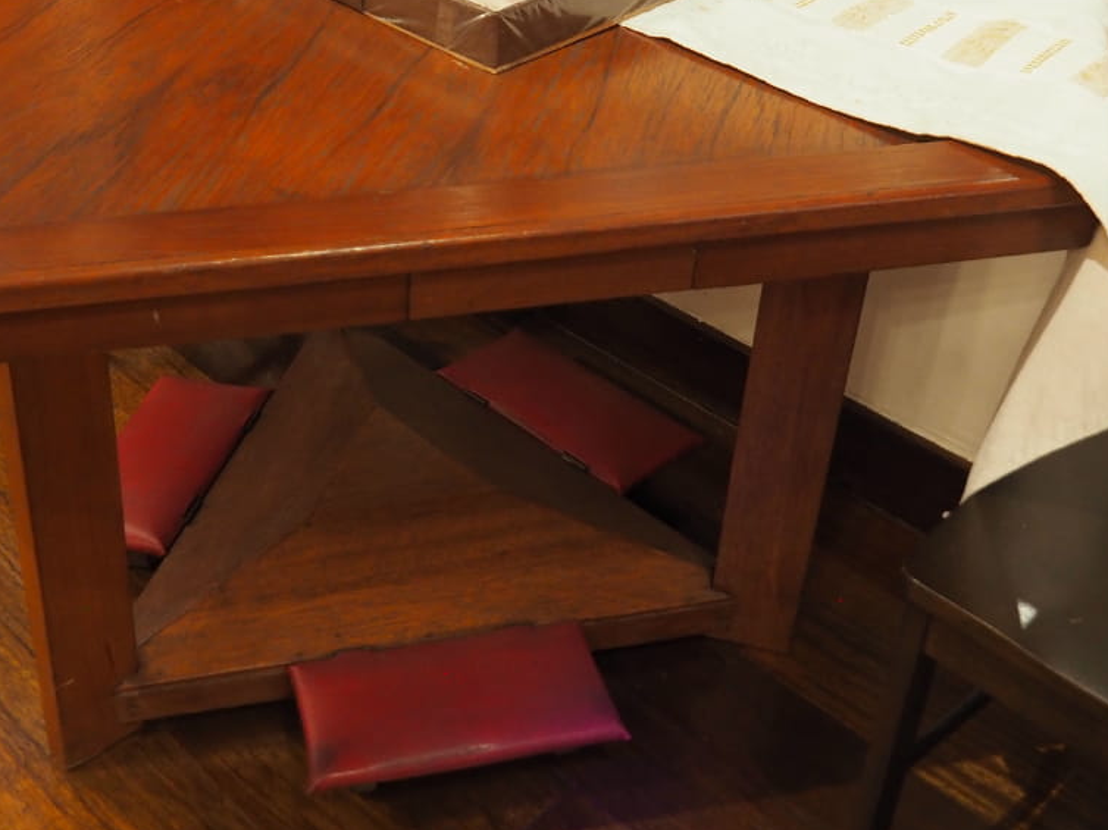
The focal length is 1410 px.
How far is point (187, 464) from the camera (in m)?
1.731
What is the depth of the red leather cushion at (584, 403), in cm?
186.3
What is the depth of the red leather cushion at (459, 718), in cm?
141.8
